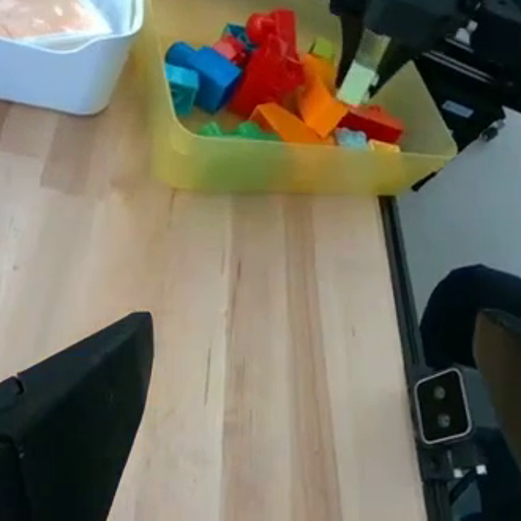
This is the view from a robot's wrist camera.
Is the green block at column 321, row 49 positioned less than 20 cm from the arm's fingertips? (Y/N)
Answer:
N.
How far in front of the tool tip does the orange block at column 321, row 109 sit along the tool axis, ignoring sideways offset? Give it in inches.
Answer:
Approx. 13.4 in.
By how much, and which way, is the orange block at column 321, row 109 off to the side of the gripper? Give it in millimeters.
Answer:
That's 30 mm right.
